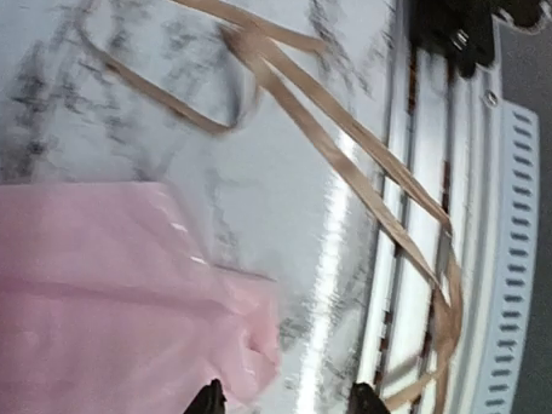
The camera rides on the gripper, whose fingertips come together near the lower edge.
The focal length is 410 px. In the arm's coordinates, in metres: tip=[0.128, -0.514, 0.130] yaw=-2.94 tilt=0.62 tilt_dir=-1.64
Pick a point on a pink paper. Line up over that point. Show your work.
Pink paper: at (61, 315)
Going straight down, the gripper lands at: (246, 328)
Error right in the picture: about -0.101 m
Error up in the picture: about 0.004 m
Picture right, in the arm's axes = (cos(yaw), sin(yaw)) = (cos(-2.94), sin(-2.94)) = (-0.980, -0.200)
Picture up, in the arm's axes = (-sin(yaw), cos(yaw)) = (0.200, -0.980)
Move = error right * picture right + error up * picture up = -0.101 * (-0.980, -0.200) + 0.004 * (0.200, -0.980) = (0.100, 0.016) m
Target = tip + move = (0.128, -0.514) + (0.100, 0.016) = (0.228, -0.498) m
Distance to move = sqrt(0.100^2 + 0.016^2) = 0.101 m
Already lined up (within 0.02 m)? 0.101 >= 0.02, so no
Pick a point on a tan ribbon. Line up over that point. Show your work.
Tan ribbon: at (252, 36)
Going straight down, the gripper lands at: (246, 328)
Error right in the picture: about 0.003 m
Error up in the picture: about 0.167 m
Picture right, in the arm's axes = (cos(yaw), sin(yaw)) = (cos(-2.94), sin(-2.94)) = (-0.980, -0.200)
Picture up, in the arm's axes = (-sin(yaw), cos(yaw)) = (0.200, -0.980)
Move = error right * picture right + error up * picture up = 0.003 * (-0.980, -0.200) + 0.167 * (0.200, -0.980) = (0.030, -0.164) m
Target = tip + move = (0.128, -0.514) + (0.030, -0.164) = (0.158, -0.678) m
Distance to move = sqrt(0.030^2 + (-0.164)^2) = 0.167 m
Already lined up (within 0.02 m)? 0.167 >= 0.02, so no
